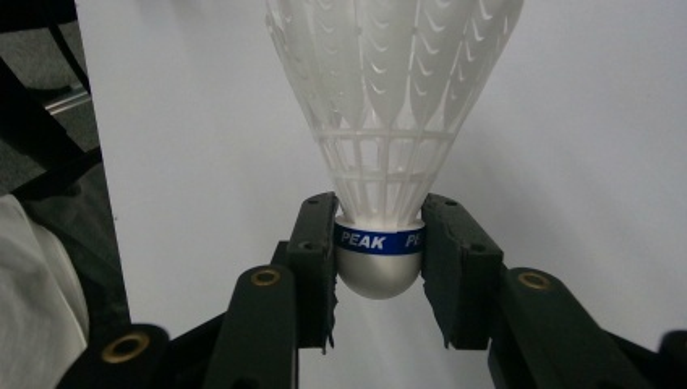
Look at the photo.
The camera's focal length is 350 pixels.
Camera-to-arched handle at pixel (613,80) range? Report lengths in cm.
This photo doesn't show any arched handle.
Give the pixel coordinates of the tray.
This photo doesn't show any tray.
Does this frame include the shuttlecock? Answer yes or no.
yes
